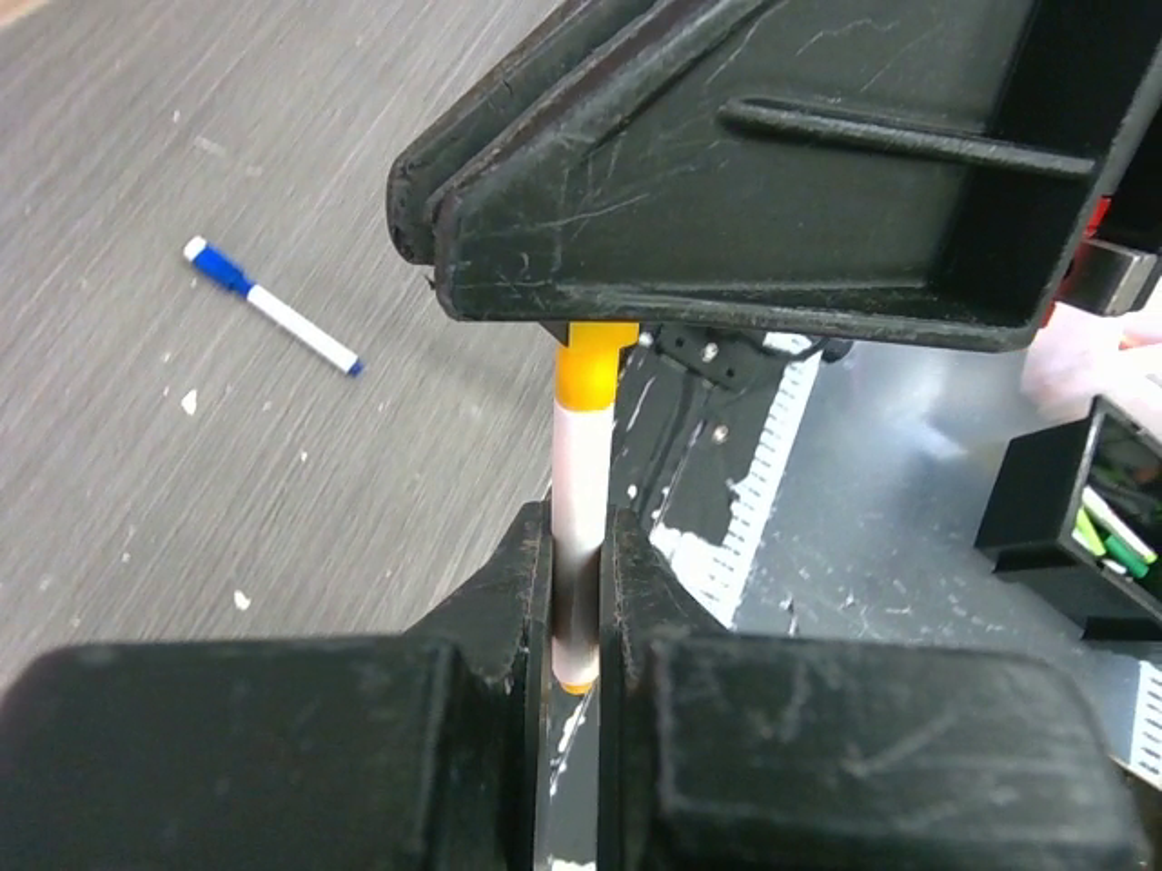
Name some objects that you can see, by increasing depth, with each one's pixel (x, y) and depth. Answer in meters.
blue and white marker: [198, 253]; 0.377 m
white ruler: [718, 577]; 0.441 m
black plastic box: [1028, 521]; 0.476 m
green marker: [1115, 547]; 0.530 m

